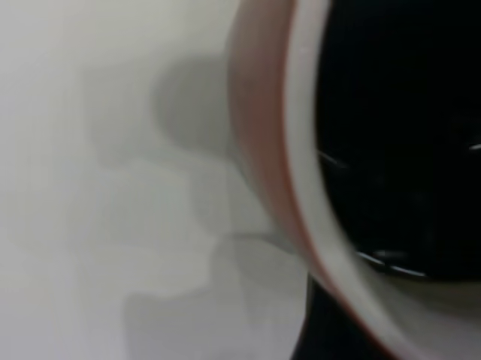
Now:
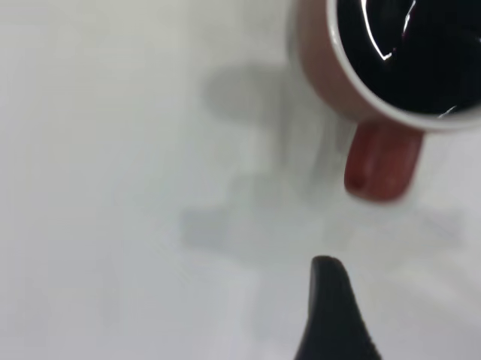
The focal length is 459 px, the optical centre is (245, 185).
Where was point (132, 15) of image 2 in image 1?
out of view
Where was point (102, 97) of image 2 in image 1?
out of view
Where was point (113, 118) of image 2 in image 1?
out of view
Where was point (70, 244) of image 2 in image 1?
out of view
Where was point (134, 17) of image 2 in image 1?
out of view
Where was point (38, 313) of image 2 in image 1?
out of view
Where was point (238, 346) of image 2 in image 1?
out of view
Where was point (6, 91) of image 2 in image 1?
out of view
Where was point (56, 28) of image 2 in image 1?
out of view
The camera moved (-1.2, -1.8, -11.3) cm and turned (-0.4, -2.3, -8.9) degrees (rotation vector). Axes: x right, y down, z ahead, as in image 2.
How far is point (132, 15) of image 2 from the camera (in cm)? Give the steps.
Same point in image 1: out of view, so can't triangulate
Depth by eye ≈ 24.0 cm
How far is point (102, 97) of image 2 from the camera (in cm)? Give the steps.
Same point in image 1: out of view, so can't triangulate
Depth by eye ≈ 25.6 cm
